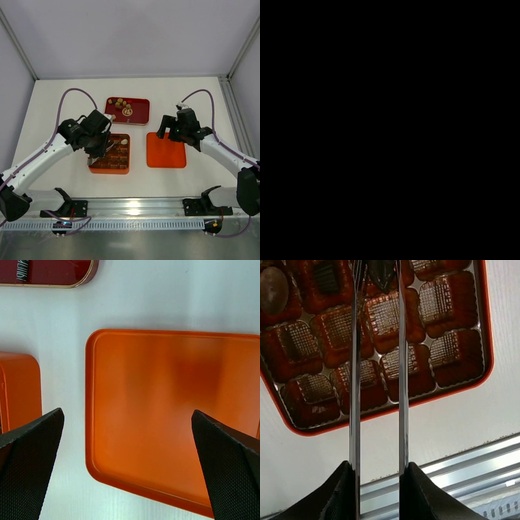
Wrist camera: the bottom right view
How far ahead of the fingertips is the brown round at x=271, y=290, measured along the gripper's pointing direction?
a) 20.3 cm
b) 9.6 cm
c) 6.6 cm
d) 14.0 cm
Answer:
d
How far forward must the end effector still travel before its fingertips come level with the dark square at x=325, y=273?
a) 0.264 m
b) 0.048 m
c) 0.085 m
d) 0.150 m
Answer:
d
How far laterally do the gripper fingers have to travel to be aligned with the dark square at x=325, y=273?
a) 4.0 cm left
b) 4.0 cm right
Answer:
a
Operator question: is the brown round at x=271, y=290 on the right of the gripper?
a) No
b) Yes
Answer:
a
